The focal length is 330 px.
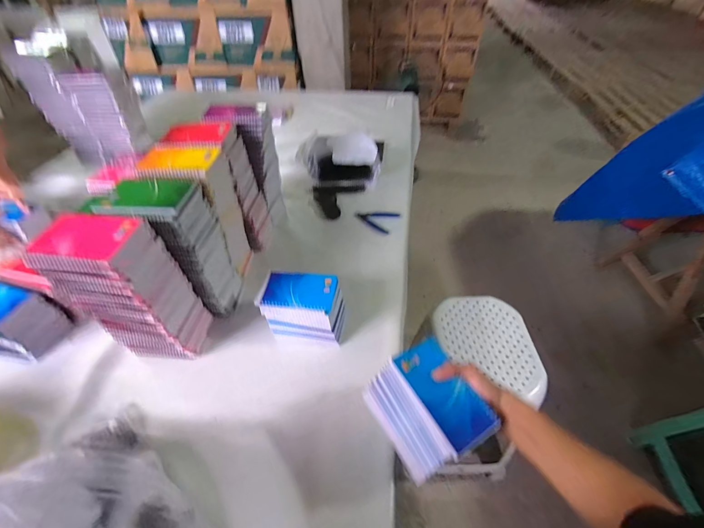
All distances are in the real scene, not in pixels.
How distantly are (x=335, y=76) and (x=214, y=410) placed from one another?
1783 mm

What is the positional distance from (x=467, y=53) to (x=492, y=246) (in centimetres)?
138.3

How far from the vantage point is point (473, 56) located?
2.199m

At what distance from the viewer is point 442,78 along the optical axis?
2.306 metres

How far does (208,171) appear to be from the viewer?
549mm

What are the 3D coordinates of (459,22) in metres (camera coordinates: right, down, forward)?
(0.695, -1.562, 2.104)

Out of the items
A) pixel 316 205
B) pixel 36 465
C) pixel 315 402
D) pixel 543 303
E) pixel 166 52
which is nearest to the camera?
pixel 36 465

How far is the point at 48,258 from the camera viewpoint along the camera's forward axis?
16.06 inches

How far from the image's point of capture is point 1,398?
0.557 meters

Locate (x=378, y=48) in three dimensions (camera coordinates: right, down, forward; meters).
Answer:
(0.185, -1.499, 2.266)

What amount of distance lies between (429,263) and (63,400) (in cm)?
156.7

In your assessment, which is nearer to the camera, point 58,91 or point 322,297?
point 322,297

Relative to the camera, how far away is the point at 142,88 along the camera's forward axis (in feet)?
6.438

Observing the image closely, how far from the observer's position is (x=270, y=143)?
753 mm

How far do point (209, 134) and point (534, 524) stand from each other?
56.32 inches

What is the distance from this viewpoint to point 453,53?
2212mm

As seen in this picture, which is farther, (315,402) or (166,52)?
(166,52)

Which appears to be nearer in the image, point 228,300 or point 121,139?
point 228,300

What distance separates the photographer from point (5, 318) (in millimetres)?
564

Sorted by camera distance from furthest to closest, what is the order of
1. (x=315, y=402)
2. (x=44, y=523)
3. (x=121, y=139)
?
(x=121, y=139)
(x=315, y=402)
(x=44, y=523)

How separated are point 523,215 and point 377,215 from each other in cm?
125.4

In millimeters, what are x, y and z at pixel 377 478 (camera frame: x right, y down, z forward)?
(36, 305, 462)

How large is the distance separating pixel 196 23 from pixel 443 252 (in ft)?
5.958
